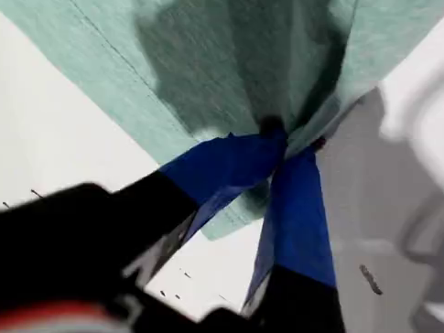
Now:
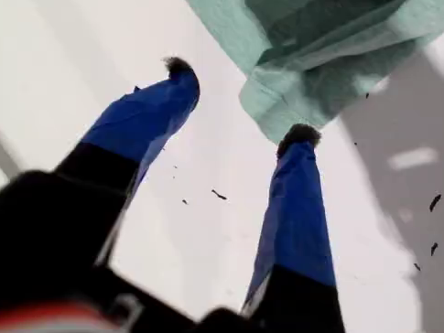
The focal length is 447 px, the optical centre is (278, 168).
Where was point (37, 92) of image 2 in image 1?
out of view
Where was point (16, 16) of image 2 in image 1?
out of view
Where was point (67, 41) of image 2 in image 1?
out of view
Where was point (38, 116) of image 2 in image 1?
out of view
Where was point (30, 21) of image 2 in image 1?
out of view
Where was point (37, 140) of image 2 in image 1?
out of view
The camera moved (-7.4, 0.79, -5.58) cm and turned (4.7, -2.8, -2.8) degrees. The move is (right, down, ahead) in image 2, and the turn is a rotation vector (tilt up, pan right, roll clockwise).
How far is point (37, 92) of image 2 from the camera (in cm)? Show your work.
In image 1: out of view, so can't triangulate
Estimated depth: about 29.5 cm
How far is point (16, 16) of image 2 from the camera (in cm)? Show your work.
In image 1: out of view, so can't triangulate
Estimated depth: about 26.3 cm
